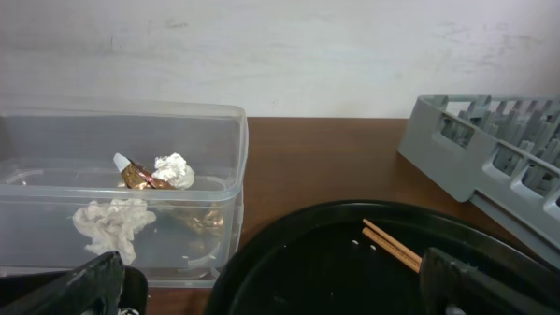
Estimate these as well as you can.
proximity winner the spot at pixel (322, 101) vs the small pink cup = No small pink cup in view.
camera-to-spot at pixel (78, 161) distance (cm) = 40
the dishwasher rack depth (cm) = 45
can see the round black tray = Yes.
